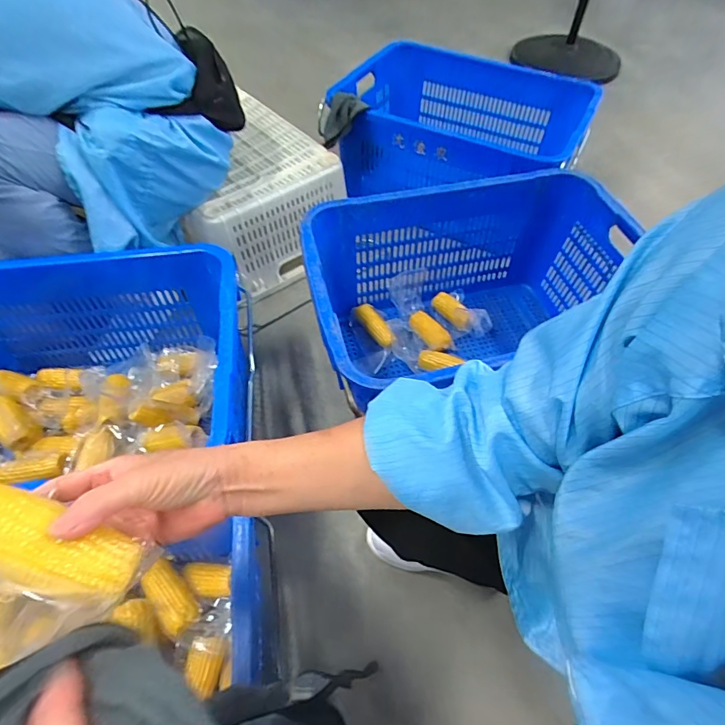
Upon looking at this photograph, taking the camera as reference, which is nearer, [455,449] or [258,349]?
[455,449]

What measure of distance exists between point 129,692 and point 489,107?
1539 millimetres

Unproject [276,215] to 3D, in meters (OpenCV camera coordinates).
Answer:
(-0.192, -0.331, 0.993)

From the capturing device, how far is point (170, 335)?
35.68 inches

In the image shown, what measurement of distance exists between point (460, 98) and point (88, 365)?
1265mm

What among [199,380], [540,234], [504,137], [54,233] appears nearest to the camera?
[54,233]

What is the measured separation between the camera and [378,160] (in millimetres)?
1141

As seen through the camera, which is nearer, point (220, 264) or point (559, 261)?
point (220, 264)

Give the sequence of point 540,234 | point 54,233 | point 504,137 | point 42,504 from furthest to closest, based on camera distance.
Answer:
point 504,137 > point 540,234 > point 54,233 > point 42,504

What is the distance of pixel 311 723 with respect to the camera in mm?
379

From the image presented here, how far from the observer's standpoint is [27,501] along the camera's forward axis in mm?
275

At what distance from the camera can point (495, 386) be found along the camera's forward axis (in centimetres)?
32.4

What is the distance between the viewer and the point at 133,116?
2.395 ft

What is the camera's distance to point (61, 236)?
0.75m

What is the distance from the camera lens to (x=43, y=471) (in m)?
0.72

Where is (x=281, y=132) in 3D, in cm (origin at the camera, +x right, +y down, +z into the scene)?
(-20.5, -58.2, 111.9)

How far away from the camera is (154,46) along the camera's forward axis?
0.74 meters

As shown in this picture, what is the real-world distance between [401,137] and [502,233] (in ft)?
1.11

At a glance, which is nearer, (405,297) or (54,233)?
(54,233)

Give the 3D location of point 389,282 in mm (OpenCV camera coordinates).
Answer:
(62, -185, 1016)

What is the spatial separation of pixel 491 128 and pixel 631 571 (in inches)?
56.79

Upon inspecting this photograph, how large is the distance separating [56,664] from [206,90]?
2.910 ft

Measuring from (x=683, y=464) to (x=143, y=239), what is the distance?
2.855ft
